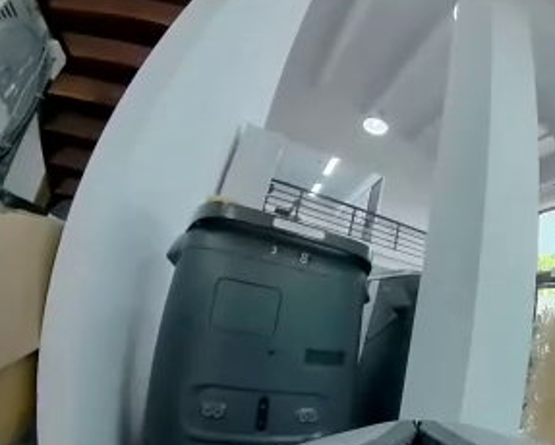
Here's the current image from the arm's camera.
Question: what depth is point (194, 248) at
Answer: 0.82 meters

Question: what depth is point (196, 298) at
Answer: 0.76 meters

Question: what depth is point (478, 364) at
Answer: 0.46 meters

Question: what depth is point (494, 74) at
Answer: 0.72 meters

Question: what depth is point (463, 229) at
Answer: 0.63 meters

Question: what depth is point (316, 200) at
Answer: 5.98 meters

